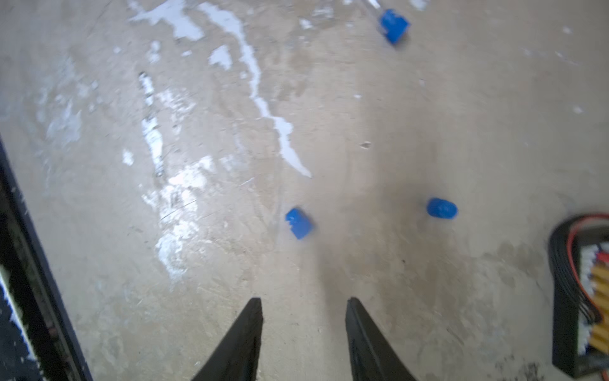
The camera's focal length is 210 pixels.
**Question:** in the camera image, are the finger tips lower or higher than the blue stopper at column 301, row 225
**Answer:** lower

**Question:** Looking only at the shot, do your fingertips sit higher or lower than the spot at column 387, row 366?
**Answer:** higher

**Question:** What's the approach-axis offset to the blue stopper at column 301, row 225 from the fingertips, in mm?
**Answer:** 75

